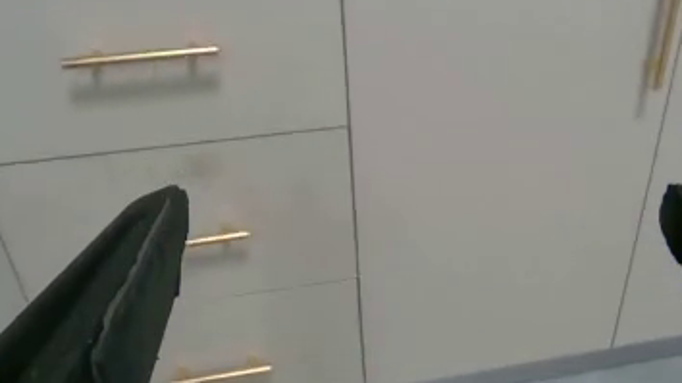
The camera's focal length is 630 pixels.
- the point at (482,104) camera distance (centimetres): 80.0
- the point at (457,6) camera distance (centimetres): 72.7
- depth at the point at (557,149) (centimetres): 85.7
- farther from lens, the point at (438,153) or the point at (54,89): point at (438,153)
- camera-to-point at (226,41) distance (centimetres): 69.6
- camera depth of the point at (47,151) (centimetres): 71.9
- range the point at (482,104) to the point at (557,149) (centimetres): 14.2
